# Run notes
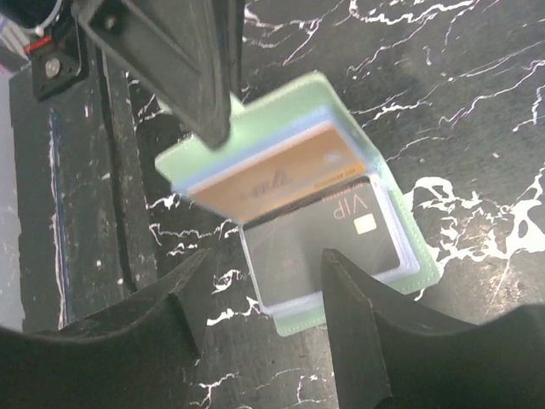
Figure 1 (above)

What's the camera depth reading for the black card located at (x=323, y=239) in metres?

0.213m

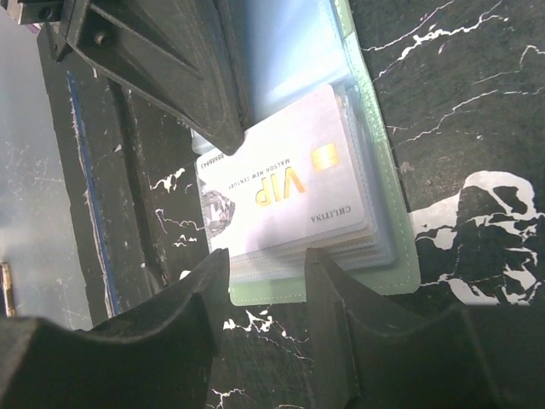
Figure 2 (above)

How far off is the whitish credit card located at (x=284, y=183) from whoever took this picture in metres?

0.158m

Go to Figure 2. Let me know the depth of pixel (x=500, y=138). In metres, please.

0.116m

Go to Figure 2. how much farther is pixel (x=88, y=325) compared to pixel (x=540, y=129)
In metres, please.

0.251m

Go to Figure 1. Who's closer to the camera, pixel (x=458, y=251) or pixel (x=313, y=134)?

pixel (x=313, y=134)

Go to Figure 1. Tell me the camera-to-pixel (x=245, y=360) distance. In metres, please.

0.242m

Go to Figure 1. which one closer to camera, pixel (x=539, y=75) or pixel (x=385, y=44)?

pixel (x=539, y=75)

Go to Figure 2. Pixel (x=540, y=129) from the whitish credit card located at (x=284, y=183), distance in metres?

0.090m

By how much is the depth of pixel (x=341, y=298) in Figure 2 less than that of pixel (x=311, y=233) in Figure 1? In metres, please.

0.129m

